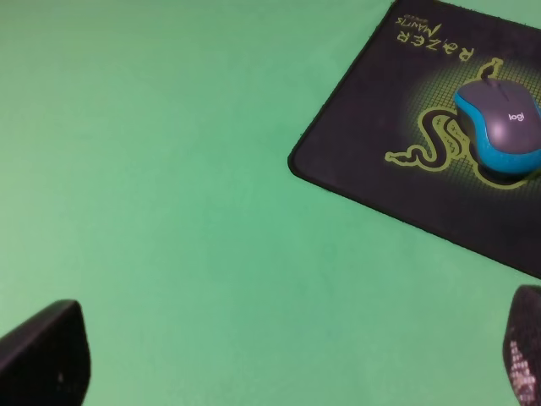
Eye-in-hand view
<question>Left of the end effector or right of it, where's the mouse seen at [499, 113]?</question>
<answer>right</answer>
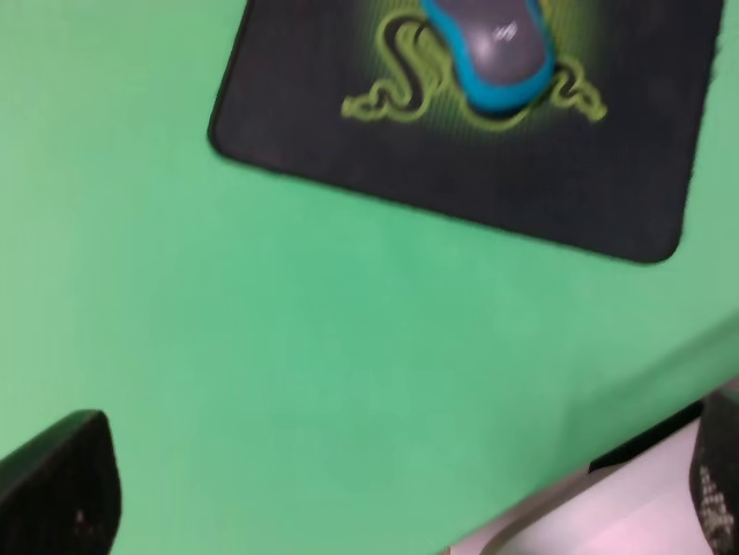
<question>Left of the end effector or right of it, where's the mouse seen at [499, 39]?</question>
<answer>right</answer>
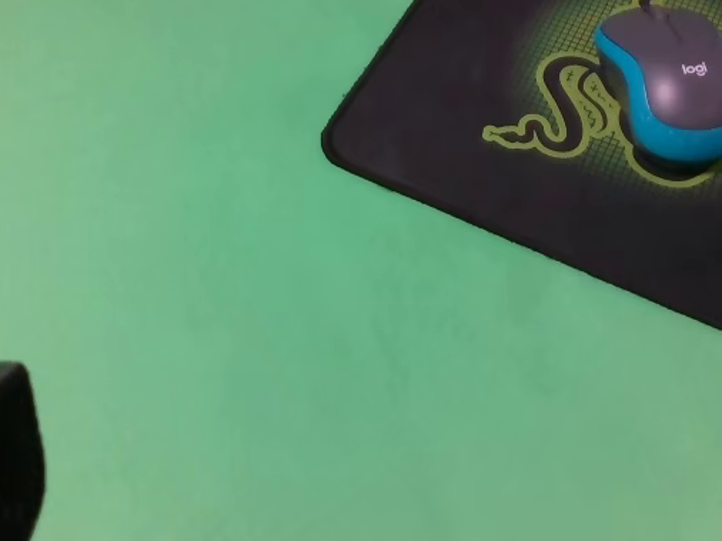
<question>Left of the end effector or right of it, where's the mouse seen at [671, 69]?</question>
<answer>right</answer>
